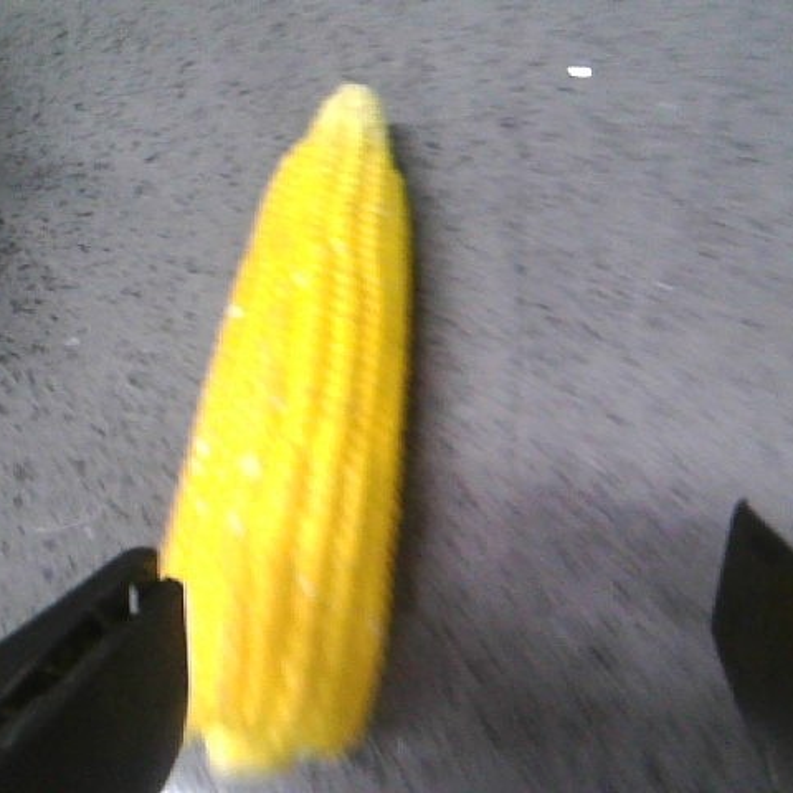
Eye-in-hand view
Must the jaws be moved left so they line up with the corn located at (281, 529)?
Yes.

